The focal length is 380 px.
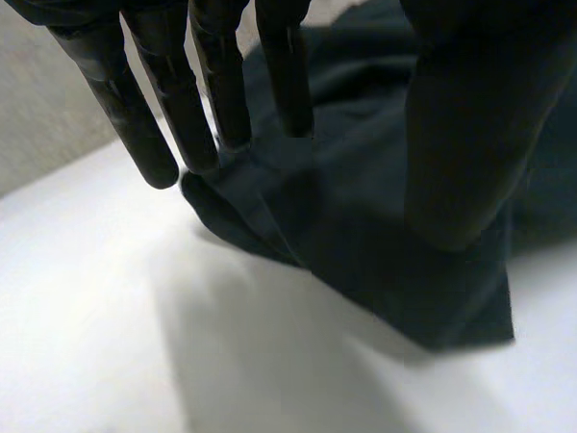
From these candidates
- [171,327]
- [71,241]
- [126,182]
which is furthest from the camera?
[126,182]

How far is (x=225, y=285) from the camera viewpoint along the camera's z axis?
21.5cm

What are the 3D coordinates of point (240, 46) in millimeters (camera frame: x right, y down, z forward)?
(-86, -307, 680)

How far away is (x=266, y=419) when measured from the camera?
140mm

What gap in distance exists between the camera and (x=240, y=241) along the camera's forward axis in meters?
0.234

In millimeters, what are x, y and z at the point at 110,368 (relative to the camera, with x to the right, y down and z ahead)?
(-91, 78, 190)

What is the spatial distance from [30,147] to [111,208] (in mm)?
326

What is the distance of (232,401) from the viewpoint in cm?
15.1

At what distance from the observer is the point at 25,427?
0.175 meters

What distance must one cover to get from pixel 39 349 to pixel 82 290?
51mm

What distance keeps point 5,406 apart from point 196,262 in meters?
0.124

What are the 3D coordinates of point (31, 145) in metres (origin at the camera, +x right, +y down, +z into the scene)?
(-0.410, -0.113, 0.589)

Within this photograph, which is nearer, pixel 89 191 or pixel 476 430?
pixel 476 430

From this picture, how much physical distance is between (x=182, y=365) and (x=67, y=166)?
21.87 inches

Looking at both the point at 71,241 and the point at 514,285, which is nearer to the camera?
the point at 514,285

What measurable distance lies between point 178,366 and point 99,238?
19.9cm

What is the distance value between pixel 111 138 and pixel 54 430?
0.556 metres

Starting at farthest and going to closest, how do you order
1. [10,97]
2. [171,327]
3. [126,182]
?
[10,97]
[126,182]
[171,327]

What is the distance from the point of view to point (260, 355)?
16.6 cm

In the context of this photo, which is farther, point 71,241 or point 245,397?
point 71,241

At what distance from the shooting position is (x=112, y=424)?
160mm

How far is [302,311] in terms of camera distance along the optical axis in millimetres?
179

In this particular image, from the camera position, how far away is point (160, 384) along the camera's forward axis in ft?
0.560
